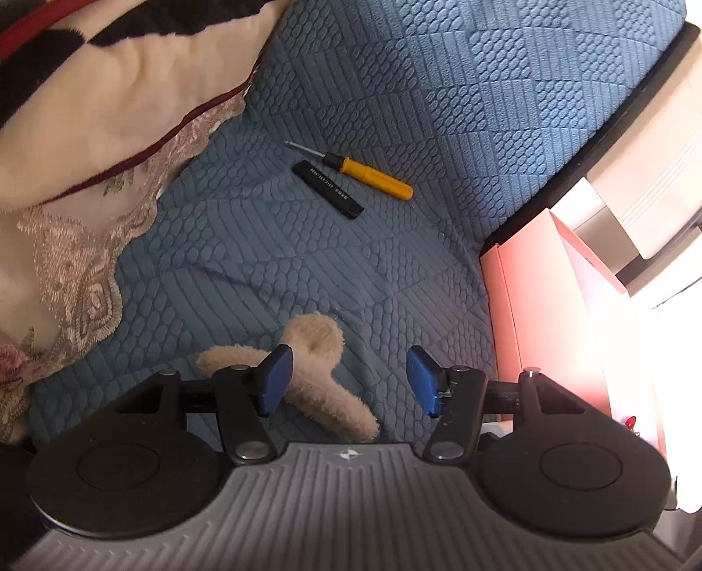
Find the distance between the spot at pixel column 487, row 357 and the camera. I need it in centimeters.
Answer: 32.2
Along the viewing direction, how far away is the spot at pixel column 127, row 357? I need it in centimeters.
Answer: 15.9
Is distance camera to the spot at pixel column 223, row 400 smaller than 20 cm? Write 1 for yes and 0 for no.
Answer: 1
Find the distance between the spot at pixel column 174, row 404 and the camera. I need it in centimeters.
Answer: 7.5
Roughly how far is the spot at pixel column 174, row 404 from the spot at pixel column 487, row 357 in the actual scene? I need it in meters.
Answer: 0.318
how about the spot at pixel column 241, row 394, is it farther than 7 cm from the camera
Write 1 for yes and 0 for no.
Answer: 1
